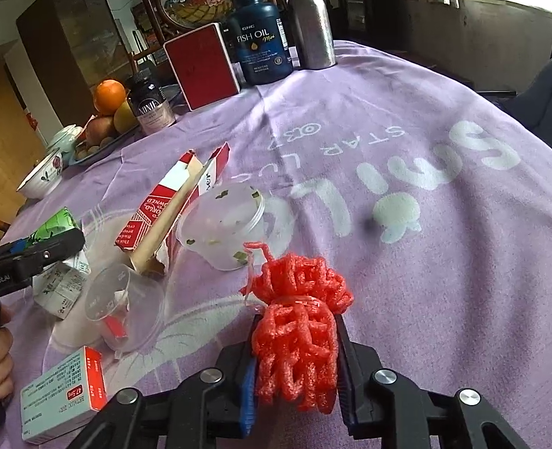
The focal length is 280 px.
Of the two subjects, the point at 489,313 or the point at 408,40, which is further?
the point at 408,40

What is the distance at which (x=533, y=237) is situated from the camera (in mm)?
110

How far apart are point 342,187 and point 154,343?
0.161 metres

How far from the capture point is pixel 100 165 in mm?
410

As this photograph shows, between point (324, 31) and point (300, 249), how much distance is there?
0.454 metres

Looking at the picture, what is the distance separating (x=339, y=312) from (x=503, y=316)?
0.081 meters

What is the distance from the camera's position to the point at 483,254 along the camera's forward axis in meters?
0.120

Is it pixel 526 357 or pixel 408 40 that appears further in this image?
pixel 408 40

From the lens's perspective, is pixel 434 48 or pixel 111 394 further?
pixel 434 48

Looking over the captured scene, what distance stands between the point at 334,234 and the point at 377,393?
0.108m

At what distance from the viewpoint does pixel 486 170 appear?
0.521 feet

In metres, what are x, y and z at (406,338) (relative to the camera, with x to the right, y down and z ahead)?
(0.058, 0.050, 0.108)

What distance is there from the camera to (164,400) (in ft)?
0.223

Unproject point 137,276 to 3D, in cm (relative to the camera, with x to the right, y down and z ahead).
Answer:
(-8.9, 3.1, 16.3)

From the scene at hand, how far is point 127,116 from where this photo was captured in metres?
0.453

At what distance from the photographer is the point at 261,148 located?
0.269m

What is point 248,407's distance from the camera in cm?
6.6

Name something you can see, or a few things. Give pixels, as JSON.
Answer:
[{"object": "red foam net", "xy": [298, 330]}]
